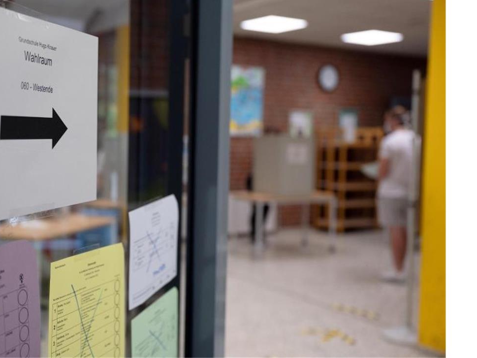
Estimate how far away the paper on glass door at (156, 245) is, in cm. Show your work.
Opposite edges: (174, 194), (129, 309)
Real size ≈ 27.7 cm
Size in the image = √((174 - 129)² + (309 - 194)²) = 123 px
Focal length ≈ 540 px
Depth = focal length × real size / size in the image = 540 × 27.7 / 123 = 121.6 cm
